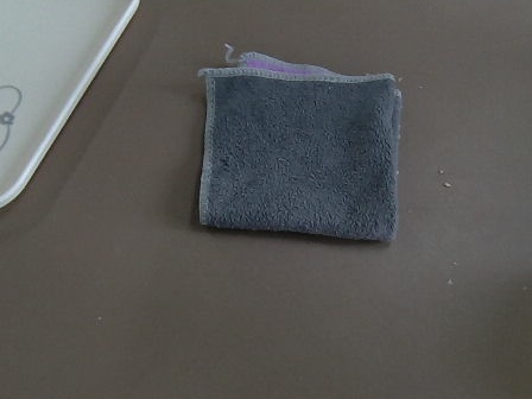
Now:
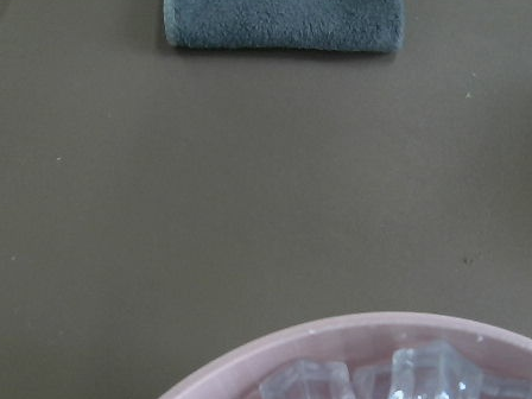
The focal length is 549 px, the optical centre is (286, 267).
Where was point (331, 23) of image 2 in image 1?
[338, 216]
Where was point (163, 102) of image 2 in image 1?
[192, 273]
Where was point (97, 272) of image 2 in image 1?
out of view
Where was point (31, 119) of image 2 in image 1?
[79, 281]
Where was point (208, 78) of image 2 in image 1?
[231, 254]
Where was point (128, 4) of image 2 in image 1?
[169, 184]
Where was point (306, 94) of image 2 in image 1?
[313, 273]
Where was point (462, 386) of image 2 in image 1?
out of view
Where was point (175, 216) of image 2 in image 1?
[194, 376]
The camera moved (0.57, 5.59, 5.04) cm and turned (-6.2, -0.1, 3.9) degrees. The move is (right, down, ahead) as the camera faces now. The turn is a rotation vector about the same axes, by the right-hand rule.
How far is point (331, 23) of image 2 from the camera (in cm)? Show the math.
Same point in image 1: (338, 216)
Lens distortion: small
Corrected for the turn = (338, 216) rotated by (6.2, 0.1, -3.9) degrees = (334, 152)
Shift in y = 152 - 23 = 129 px
Pixels from centre = 152 - 267 = -115 px
Depth = (focal length * move down - pixels from centre * move ahead) / shift = (549 * 5.59 - (-115) * 5.04) / 129 = (3068.91 - (-579.6)) / 129 = 3648.51 / 129 = 28.3 cm
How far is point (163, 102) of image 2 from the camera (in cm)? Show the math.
Same point in image 1: (192, 273)
Lens distortion: small
Corrected for the turn = (192, 273) rotated by (6.2, 0.1, -3.9) degrees = (191, 220)
Shift in y = 220 - 102 = 118 px
Pixels from centre = 220 - 267 = -47 px
Depth = (focal length * move down - pixels from centre * move ahead) / shift = (549 * 5.59 - (-47) * 5.04) / 118 = (3068.91 - (-236.88)) / 118 = 3305.79 / 118 = 28.0 cm
